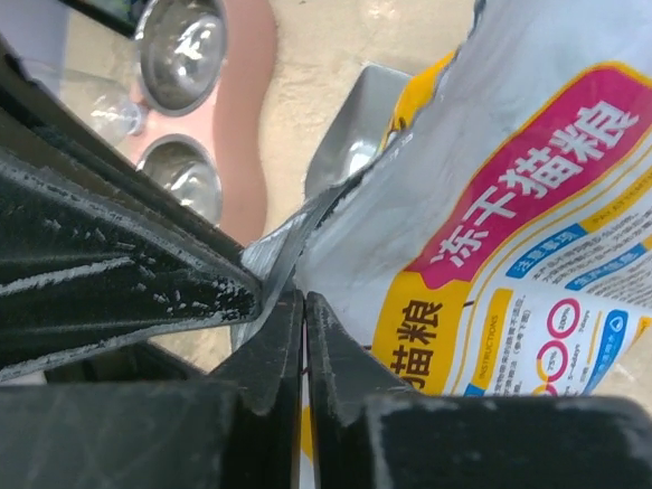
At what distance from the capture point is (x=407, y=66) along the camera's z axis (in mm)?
404

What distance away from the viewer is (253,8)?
1.504ft

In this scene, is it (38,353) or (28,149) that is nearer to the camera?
(28,149)

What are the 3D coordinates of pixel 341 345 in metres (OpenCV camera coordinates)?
(0.003, 0.021, 0.101)

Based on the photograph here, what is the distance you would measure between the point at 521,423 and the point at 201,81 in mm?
512

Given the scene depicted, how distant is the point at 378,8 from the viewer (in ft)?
1.363

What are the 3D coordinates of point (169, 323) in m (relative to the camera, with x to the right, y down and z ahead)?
(-0.039, 0.020, 0.121)

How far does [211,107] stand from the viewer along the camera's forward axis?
454mm

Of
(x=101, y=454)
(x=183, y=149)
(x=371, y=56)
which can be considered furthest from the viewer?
(x=183, y=149)

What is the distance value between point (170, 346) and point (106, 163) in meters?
0.516

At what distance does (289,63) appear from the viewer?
0.468 metres

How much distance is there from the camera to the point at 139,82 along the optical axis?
49.5cm

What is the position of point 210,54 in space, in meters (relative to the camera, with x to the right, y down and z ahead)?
(-0.118, -0.194, 0.490)

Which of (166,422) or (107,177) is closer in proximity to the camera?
(166,422)

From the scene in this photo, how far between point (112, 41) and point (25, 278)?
1.997 ft

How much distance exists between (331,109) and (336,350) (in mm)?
378

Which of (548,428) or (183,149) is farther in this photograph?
(183,149)

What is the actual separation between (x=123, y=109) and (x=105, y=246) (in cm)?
43.0

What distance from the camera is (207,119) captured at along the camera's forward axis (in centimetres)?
45.7

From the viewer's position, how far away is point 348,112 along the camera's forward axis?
41.3 cm

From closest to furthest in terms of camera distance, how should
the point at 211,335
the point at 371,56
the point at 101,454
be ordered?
the point at 101,454, the point at 371,56, the point at 211,335

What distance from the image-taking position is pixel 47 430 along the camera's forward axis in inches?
1.22

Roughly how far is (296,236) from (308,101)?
358mm
